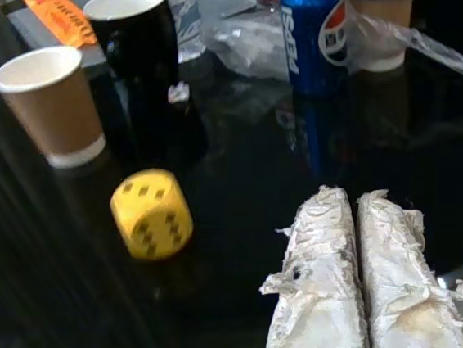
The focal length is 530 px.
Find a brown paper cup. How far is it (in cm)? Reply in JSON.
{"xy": [51, 105], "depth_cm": 47.8}
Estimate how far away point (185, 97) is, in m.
0.598
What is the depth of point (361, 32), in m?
0.542
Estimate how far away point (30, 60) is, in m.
0.510
